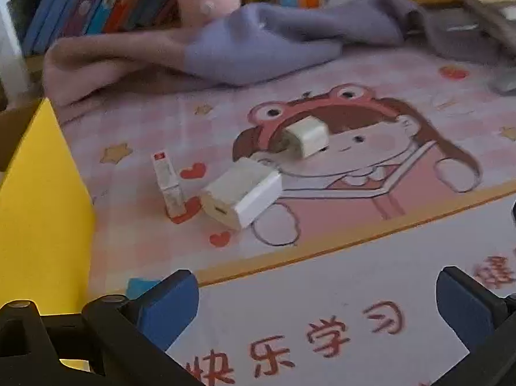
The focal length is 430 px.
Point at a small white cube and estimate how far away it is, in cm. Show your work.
Position in the image: (307, 135)
Opposite edges: (289, 146), (326, 126)
Apparent size = sqrt((326 - 289)^2 + (146 - 126)^2) = 42 px
Real size ≈ 3.7 cm
Depth = focal length * real size / apparent size = 430 * 3.7 / 42 = 37.9 cm
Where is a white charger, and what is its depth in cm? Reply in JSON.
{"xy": [241, 200], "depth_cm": 30.6}
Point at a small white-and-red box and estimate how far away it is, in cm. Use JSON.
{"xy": [166, 182], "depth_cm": 31.9}
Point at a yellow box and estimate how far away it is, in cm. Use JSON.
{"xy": [30, 229], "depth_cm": 20.6}
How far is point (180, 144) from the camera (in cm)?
41.0
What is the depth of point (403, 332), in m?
0.25
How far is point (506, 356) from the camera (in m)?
0.07
